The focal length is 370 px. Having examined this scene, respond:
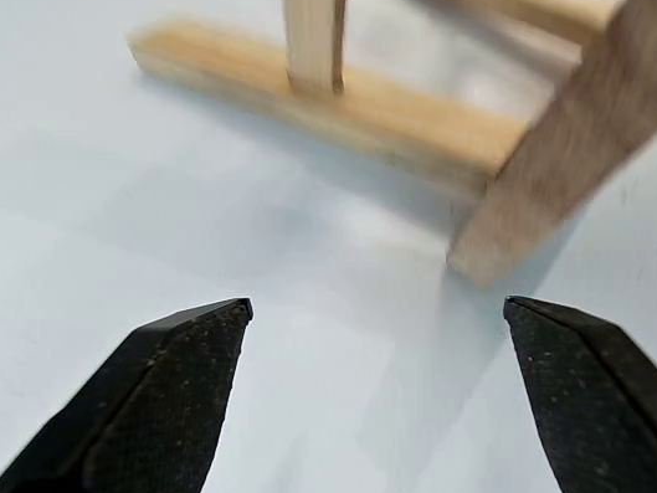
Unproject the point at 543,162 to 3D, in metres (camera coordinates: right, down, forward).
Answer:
(0.064, -0.025, 0.110)

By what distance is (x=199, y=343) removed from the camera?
77mm

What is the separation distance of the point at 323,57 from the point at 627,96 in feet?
0.450

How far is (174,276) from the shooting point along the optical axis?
15.9 centimetres

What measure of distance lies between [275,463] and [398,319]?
6.8 centimetres

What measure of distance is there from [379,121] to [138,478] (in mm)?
173

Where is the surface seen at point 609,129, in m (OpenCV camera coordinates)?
(0.072, -0.030, 0.093)

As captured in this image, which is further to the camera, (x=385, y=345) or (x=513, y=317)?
(x=385, y=345)

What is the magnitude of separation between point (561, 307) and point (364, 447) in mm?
81

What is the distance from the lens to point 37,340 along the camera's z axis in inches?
5.73

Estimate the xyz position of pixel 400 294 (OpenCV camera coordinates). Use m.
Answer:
(0.030, 0.020, 0.153)

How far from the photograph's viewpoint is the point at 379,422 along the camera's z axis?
12.6 centimetres

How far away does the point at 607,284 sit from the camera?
0.153 metres

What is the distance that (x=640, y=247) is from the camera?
0.163 m

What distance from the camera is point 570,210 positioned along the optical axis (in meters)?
0.111

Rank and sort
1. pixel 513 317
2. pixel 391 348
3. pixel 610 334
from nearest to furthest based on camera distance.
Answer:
pixel 610 334 < pixel 513 317 < pixel 391 348

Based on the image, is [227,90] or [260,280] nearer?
[260,280]

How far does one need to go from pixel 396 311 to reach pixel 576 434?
0.090 m

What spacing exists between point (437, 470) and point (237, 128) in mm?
182

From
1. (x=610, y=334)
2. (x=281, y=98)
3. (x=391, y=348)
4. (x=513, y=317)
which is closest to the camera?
(x=610, y=334)

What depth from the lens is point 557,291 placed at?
15.2cm

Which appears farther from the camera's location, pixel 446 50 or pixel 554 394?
pixel 446 50

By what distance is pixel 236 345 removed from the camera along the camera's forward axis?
95mm
